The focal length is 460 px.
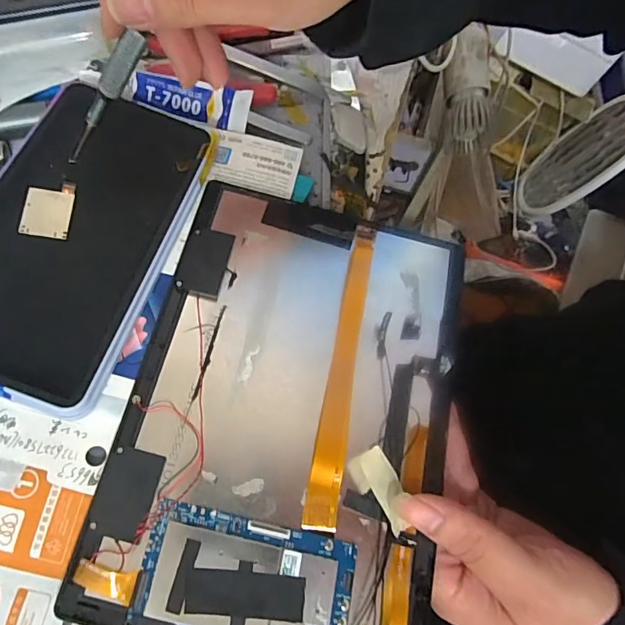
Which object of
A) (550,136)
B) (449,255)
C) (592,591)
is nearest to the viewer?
(592,591)

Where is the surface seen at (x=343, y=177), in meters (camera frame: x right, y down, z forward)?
(0.016, -0.086, 0.322)

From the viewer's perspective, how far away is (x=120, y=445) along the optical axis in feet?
0.661

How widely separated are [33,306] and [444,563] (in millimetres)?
238

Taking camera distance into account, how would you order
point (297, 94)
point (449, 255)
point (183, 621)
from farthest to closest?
point (297, 94), point (449, 255), point (183, 621)

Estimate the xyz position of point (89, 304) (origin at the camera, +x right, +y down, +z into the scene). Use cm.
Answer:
(-12.0, -0.4, 23.2)

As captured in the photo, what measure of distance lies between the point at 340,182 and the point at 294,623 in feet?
0.839

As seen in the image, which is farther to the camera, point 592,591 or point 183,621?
point 592,591

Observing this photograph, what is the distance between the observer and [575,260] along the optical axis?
2.780 feet

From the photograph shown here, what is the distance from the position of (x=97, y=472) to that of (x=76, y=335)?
7.0 cm

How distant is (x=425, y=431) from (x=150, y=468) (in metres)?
0.137

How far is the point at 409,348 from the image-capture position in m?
0.259

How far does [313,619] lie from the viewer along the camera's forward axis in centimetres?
18.7

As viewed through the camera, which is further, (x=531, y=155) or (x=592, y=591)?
(x=531, y=155)

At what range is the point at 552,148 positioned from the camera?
97.8cm

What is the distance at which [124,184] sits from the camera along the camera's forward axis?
0.267 meters

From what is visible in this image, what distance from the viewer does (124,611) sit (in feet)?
0.566

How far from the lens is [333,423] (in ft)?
0.769

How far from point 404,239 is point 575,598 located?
19.2cm

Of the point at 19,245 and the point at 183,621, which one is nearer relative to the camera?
the point at 183,621

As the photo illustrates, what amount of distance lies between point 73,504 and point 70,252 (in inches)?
5.19

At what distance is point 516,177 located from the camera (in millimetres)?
996

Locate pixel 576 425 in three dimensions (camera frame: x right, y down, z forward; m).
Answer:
(0.181, 0.083, 0.351)
